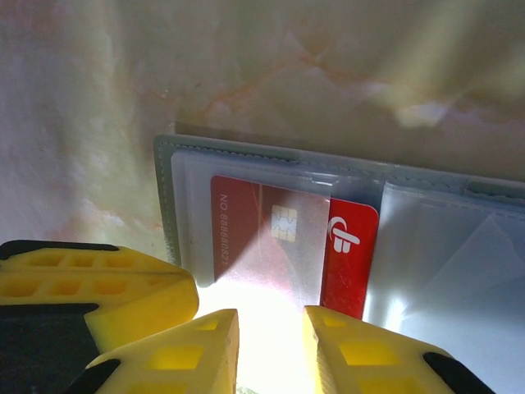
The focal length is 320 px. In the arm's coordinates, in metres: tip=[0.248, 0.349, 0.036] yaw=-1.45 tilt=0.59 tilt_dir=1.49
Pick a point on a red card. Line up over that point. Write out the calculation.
Red card: pixel (262, 242)
Where the gripper would land: (294, 297)
Error right in the image ≈ -0.012 m
Error up in the image ≈ 0.018 m
Image right, in the arm's axes = (cos(yaw), sin(yaw)) = (cos(-1.45), sin(-1.45)) = (0.121, -0.993)
Image up, in the arm's axes = (-sin(yaw), cos(yaw)) = (0.993, 0.121)
Move = error right × image right + error up × image up = -0.012 × (0.121, -0.993) + 0.018 × (0.993, 0.121) = (0.016, 0.014) m
New position = tip + move = (0.248, 0.349) + (0.016, 0.014) = (0.264, 0.363) m
Length of the move = √(0.016² + 0.014²) = 0.021 m
Lined up to begin with (within 0.02 m)? 0.021 ≥ 0.02, so no
